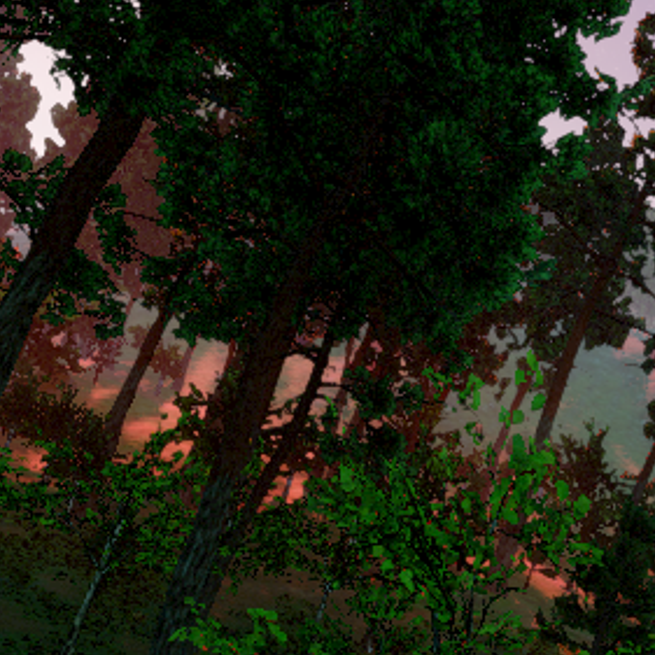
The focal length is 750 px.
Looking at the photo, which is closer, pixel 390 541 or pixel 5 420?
pixel 390 541

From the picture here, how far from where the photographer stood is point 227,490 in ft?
45.5

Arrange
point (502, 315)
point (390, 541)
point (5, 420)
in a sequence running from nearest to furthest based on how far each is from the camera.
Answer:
point (390, 541)
point (5, 420)
point (502, 315)

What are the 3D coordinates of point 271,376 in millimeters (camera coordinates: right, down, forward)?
(-2050, 2236, 32660)

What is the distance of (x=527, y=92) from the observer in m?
13.2

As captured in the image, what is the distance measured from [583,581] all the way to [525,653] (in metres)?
7.85

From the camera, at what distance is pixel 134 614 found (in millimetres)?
27757

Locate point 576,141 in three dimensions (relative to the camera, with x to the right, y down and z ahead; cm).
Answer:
(462, -338, 1356)

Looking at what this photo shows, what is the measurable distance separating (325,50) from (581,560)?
460 inches

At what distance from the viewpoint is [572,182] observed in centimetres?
4470

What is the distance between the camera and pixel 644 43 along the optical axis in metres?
41.4

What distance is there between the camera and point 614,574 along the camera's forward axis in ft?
81.8

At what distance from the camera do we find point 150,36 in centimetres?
1552

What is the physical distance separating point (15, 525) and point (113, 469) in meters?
17.2

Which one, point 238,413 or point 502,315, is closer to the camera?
point 238,413

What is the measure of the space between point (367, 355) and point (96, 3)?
36.4 meters

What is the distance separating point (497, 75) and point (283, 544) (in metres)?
17.1

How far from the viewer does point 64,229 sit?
55.5ft

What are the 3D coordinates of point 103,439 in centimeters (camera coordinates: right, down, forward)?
(-964, 533, 3629)

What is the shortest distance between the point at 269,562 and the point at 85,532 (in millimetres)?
13601

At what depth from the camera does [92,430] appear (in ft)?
116

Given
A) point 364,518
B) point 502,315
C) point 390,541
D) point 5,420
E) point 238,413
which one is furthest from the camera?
point 502,315
